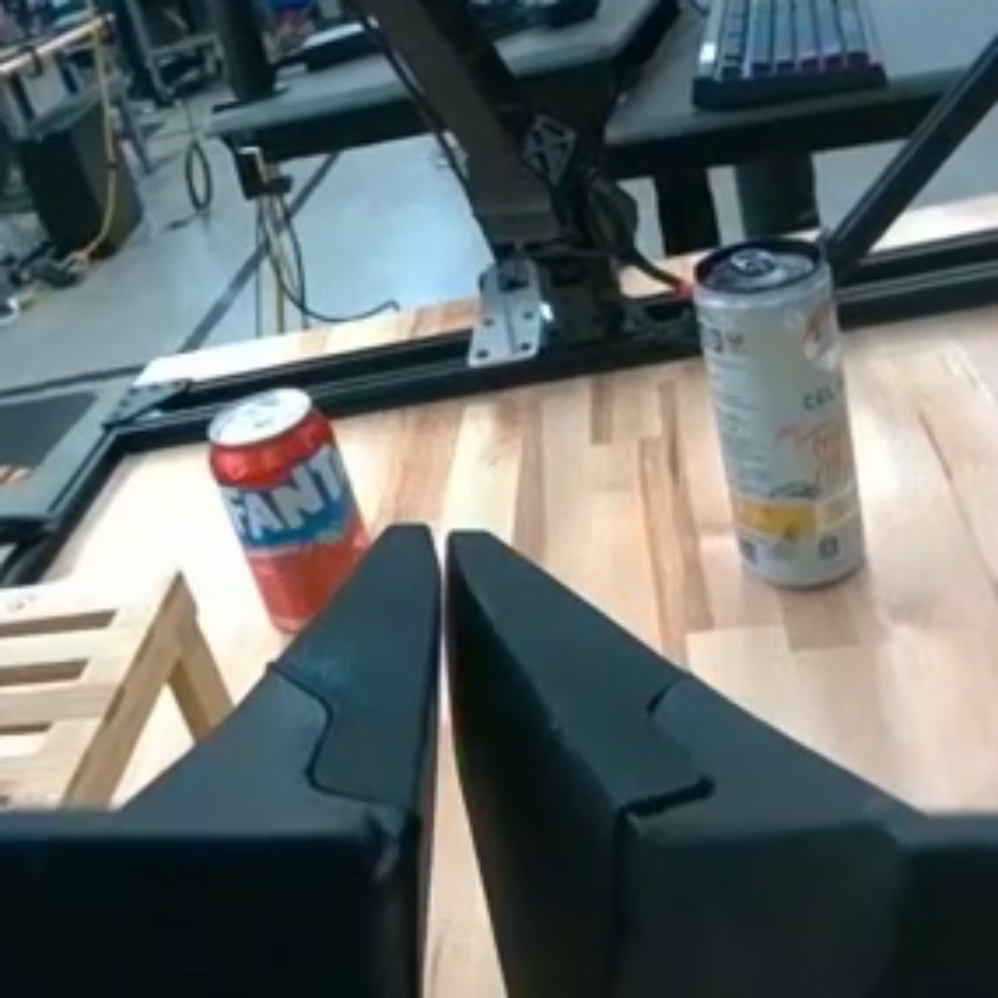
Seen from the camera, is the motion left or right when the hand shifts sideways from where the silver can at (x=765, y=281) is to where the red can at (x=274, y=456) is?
left
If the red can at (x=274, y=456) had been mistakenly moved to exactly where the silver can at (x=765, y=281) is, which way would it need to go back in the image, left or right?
left
